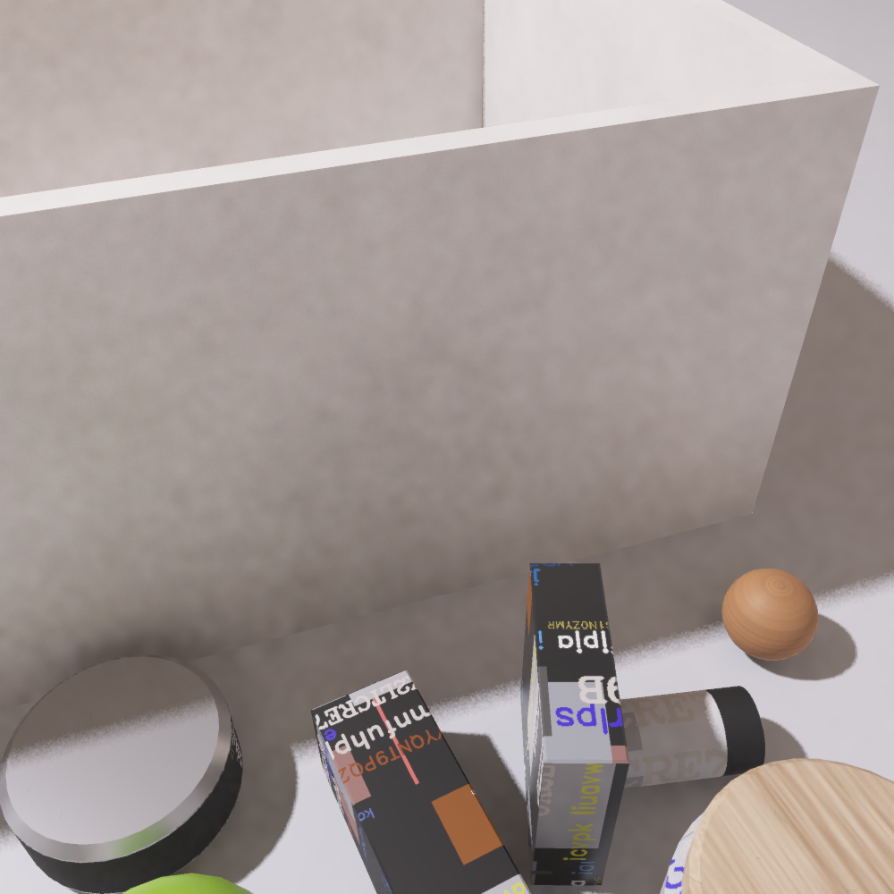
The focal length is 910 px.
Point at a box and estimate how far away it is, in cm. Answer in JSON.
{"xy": [570, 726], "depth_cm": 28.5}
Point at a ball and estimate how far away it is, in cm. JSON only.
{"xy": [770, 614], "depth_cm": 38.2}
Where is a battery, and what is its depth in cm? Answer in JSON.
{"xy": [692, 736], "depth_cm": 34.5}
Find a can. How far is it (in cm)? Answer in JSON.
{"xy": [122, 773], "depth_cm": 33.2}
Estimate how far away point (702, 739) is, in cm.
34.5
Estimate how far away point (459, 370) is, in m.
0.35
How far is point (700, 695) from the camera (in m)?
0.36
